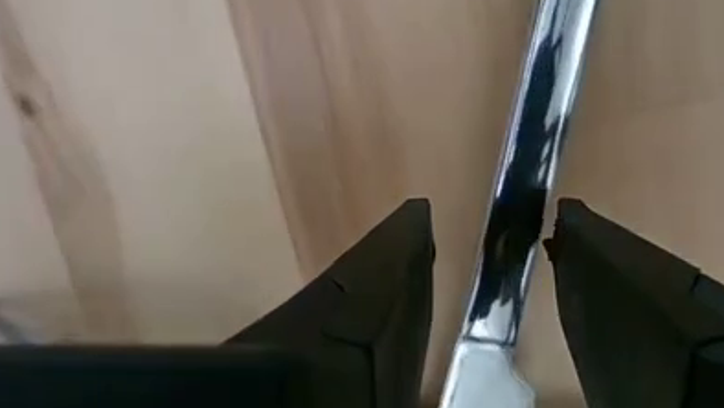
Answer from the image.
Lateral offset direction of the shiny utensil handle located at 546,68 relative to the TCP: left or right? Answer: Hmm, right.
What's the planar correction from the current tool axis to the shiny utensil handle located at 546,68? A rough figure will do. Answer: Move 0.01 meters to the right and 0.03 meters up.
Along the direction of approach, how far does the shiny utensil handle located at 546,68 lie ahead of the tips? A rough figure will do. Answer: Around 0.02 meters to go.
